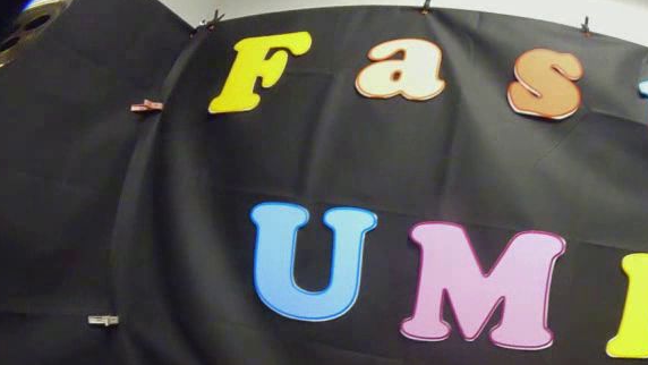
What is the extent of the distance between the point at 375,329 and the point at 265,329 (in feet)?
0.94

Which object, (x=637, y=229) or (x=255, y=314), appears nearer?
(x=637, y=229)

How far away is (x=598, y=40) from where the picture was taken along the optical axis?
846 mm

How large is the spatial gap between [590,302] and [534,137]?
0.48 metres

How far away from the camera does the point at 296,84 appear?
1063 millimetres

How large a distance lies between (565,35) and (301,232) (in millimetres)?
994

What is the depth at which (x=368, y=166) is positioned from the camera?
2.962 feet

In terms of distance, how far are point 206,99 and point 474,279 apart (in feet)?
3.34

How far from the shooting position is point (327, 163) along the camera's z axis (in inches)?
37.01

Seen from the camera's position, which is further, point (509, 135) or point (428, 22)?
point (428, 22)

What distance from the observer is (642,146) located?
697 millimetres

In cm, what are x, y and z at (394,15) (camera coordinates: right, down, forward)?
(15.9, -61.3, 106.4)

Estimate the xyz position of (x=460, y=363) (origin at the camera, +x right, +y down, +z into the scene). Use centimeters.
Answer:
(27.6, 45.2, 67.7)

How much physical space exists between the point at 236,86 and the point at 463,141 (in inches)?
28.75

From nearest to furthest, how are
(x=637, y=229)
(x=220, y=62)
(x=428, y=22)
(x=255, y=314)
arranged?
(x=637, y=229)
(x=255, y=314)
(x=428, y=22)
(x=220, y=62)

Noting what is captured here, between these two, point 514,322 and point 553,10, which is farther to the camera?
point 553,10

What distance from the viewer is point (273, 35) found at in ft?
3.87

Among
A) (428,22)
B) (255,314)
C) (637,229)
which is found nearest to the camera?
(637,229)

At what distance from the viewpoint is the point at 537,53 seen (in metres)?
0.88

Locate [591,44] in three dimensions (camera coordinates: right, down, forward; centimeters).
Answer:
(72.5, -53.9, 84.6)

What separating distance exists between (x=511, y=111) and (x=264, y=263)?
0.75 metres

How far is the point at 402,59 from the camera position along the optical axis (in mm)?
995

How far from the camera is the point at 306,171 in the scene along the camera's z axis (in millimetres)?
950
